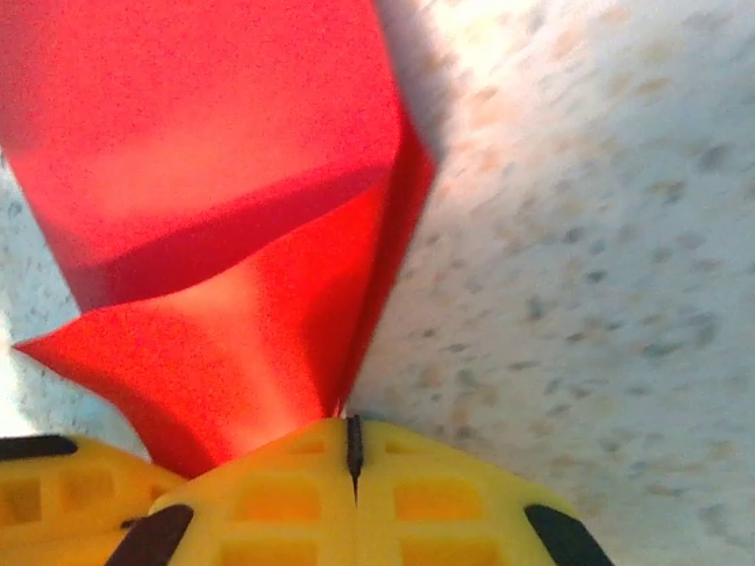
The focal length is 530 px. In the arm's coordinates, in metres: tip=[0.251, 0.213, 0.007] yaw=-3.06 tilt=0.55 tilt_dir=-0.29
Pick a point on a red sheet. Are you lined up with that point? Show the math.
Red sheet: at (180, 80)
Where the gripper would land: (362, 443)
Gap right in the image ≈ -0.033 m
Gap up in the image ≈ 0.063 m
Image right, in the arm's axes = (cos(yaw), sin(yaw)) = (cos(-3.06), sin(-3.06)) = (-0.997, -0.082)
Image up, in the arm's axes = (-sin(yaw), cos(yaw)) = (0.082, -0.997)
Move = gap right × image right + gap up × image up = -0.033 × (-0.997, -0.082) + 0.063 × (0.082, -0.997) = (0.038, -0.060) m
Target = tip + move = (0.251, 0.213) + (0.038, -0.060) = (0.289, 0.153) m
Length of the move = √(0.038² + (-0.060)²) = 0.071 m
Lined up (within 0.02 m)? 0.071 ≥ 0.02, so no
